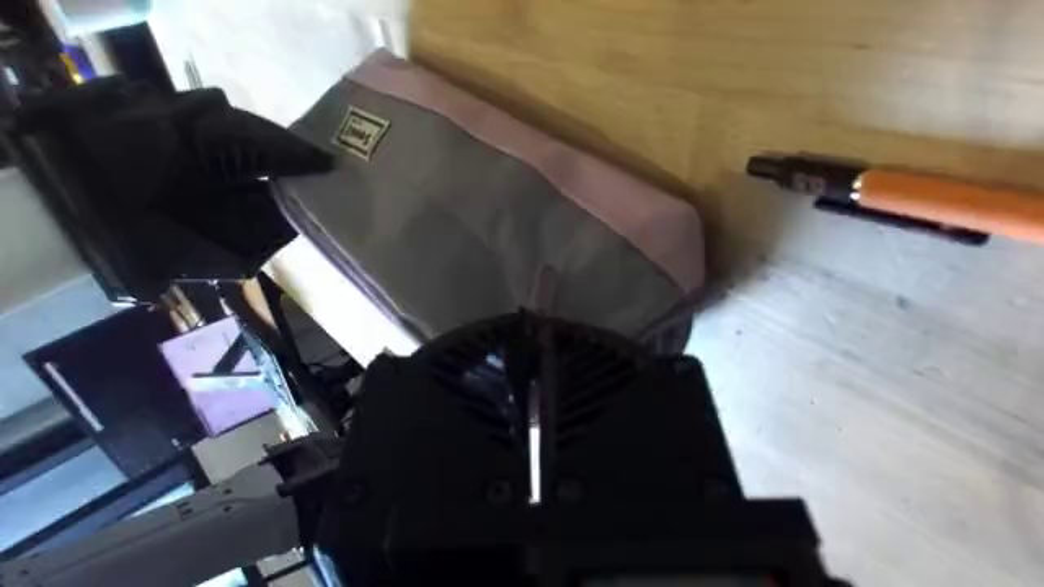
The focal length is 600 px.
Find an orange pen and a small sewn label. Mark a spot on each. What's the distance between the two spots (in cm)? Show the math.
Orange pen: at (943, 206), depth ~ 15.6 cm
Small sewn label: at (364, 127), depth ~ 27.9 cm
Difference in the image plane ~ 19.3 cm
Depth difference = 27.9 - 15.6 = 12.3 cm
Total distance = sqrt(difference in the image plane**2 + depth difference**2) = sqrt(19.3**2 + 12.3**2) = 22.9 cm
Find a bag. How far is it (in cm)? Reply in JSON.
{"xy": [473, 220], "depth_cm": 22.7}
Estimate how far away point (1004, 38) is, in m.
0.138
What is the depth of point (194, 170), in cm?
27.6
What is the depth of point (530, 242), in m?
0.224
